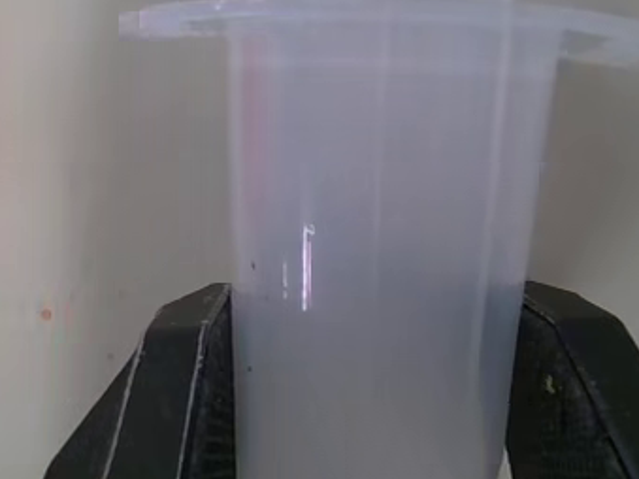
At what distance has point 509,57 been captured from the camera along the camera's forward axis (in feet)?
0.254

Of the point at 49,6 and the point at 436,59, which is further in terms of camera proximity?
the point at 49,6

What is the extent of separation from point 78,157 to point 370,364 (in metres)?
0.058

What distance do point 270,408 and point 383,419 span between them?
1.3cm

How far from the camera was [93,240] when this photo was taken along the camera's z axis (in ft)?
0.369

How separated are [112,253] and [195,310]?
0.108 ft

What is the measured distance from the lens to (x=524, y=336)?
8.5 cm

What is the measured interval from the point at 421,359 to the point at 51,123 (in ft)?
0.221

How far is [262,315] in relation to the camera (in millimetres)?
84

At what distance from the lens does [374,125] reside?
0.077 metres

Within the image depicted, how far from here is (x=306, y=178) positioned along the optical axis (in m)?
0.080

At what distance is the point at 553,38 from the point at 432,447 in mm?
46

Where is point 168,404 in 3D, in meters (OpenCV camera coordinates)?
(-0.014, 0.015, 0.069)

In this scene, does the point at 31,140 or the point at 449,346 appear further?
the point at 31,140

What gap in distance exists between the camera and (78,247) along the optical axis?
0.113 m

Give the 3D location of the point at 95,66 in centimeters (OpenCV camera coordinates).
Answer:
(-3.3, -2.5, 10.8)

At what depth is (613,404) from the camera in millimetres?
67

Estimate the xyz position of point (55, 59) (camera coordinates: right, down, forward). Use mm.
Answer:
(-39, -27, 109)

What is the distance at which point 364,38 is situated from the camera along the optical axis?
75 mm

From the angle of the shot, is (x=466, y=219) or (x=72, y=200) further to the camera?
(x=72, y=200)
